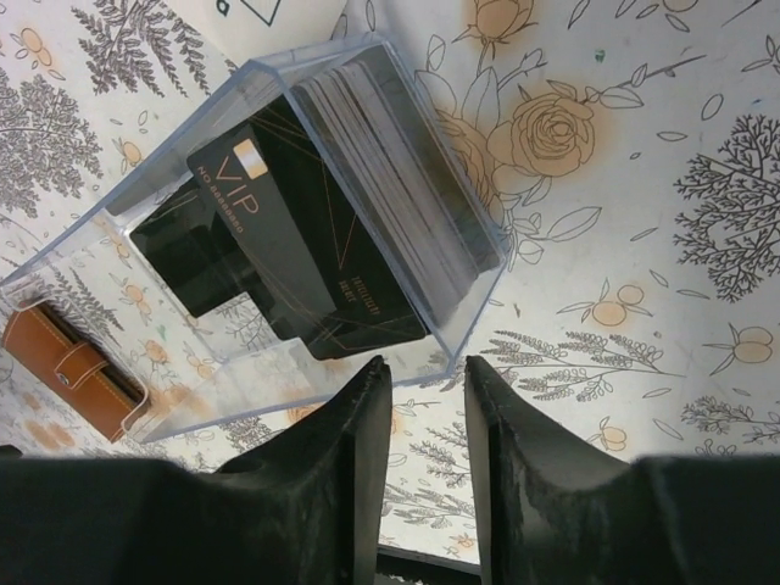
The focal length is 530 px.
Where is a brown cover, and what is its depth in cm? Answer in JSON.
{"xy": [43, 341], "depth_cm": 34.5}
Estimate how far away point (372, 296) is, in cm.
17.3
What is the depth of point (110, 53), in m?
0.21
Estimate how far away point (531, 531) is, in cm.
5.2
